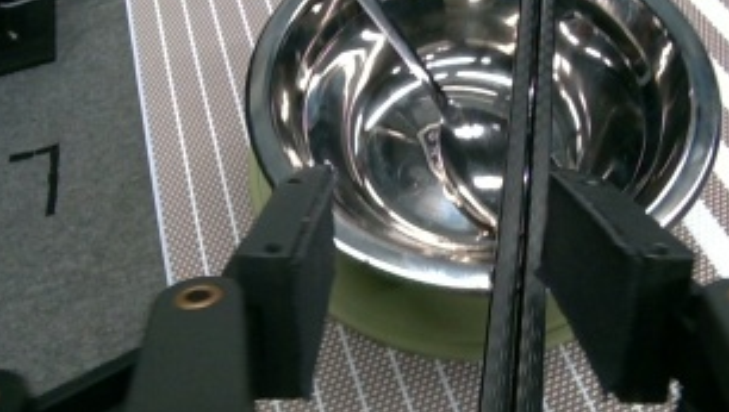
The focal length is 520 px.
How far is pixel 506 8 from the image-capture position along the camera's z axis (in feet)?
0.616

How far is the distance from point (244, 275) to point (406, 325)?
0.328ft

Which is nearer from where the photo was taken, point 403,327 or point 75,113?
point 403,327

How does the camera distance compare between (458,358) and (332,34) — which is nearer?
(458,358)

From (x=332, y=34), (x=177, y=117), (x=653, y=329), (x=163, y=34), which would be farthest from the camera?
(x=163, y=34)

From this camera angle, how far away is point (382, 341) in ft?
0.536

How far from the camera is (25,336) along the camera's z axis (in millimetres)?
906

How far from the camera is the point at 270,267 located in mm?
72

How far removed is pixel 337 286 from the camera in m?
0.172

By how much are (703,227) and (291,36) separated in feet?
0.510

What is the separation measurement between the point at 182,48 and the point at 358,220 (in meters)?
0.152

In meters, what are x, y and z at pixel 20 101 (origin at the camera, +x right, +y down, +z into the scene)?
(-0.741, -0.227, 1.145)

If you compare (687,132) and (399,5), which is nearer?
(687,132)

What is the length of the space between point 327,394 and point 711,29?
0.216 m

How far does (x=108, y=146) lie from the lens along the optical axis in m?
1.062

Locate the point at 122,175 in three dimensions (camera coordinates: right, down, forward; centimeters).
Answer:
(-46.6, -6.1, 102.6)

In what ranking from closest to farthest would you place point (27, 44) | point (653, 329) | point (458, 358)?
1. point (653, 329)
2. point (458, 358)
3. point (27, 44)

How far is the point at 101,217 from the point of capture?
99.0cm

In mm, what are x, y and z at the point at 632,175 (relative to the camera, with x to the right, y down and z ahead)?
(83, -9, 155)

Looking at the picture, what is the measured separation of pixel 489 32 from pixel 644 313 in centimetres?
15.1

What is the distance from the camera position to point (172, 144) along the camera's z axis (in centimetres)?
21.3

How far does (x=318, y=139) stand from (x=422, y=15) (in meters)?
0.065

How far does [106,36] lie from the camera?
1198 millimetres
